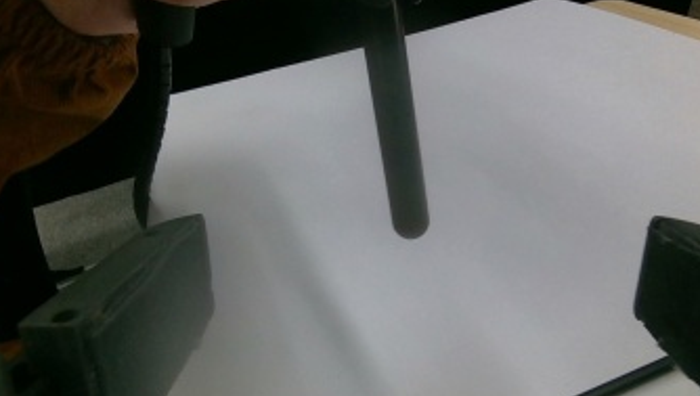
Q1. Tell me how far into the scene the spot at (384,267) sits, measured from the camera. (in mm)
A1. 256mm

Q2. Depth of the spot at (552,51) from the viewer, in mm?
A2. 435mm

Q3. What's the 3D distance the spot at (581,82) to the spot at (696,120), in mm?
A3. 97mm

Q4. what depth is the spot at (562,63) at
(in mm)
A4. 413mm

